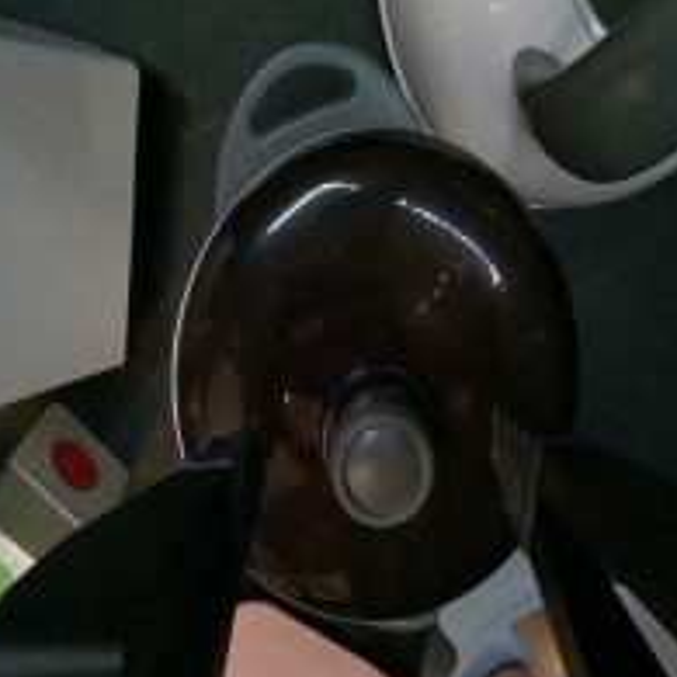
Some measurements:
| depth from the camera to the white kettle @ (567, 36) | 0.129m |
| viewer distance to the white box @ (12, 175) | 0.140m |
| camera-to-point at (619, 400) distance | 0.233m |
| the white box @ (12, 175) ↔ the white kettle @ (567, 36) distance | 0.138m |
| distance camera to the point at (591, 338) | 0.226m |
